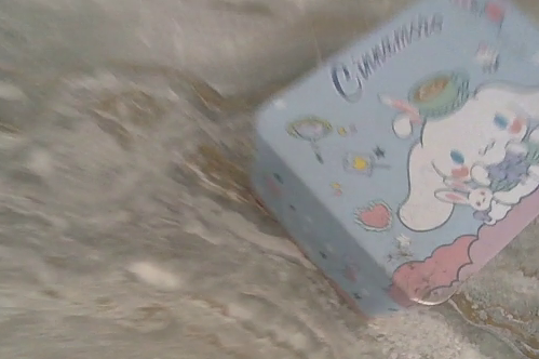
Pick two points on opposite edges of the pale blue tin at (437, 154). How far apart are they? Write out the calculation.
True size ≈ 12.9 cm
Edges: (346, 47), (510, 239)
Apparent size = √((510 − 346)² + (239 − 47)²) = 253 px
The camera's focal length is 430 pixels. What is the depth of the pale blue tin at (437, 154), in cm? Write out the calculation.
Distance = focal length × true size / apparent size = 430 × 12.9 / 253 = 21.9 cm
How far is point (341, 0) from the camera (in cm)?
33.7
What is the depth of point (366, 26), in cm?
33.0
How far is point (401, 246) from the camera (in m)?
0.198
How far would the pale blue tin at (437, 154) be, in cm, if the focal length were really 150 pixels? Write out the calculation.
Distance = focal length × true size / apparent size = 150 × 12.9 / 253 = 7.6 cm
